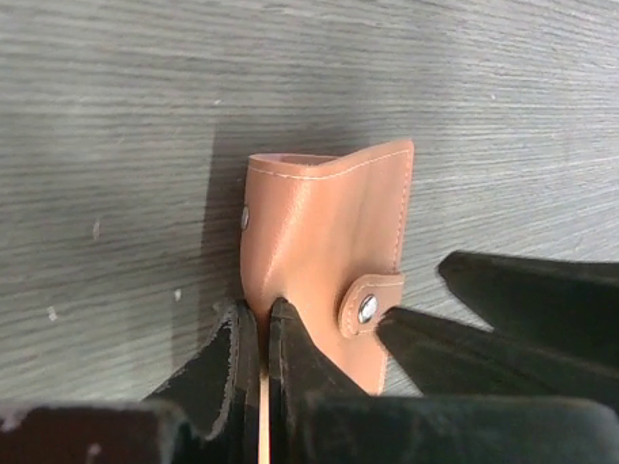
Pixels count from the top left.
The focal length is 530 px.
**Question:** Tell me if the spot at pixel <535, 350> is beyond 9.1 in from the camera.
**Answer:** no

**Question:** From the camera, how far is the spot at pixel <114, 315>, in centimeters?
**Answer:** The spot at pixel <114, 315> sits about 13.5 cm away.

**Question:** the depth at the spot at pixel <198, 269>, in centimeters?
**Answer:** Estimated at 15.0 cm.

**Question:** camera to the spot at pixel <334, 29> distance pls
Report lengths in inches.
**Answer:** Around 6.3 in.

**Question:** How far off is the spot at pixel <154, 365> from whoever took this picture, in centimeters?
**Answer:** Maybe 14.8 cm.

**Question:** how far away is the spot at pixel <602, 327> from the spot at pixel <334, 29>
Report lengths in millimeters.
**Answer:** I get 115 mm.

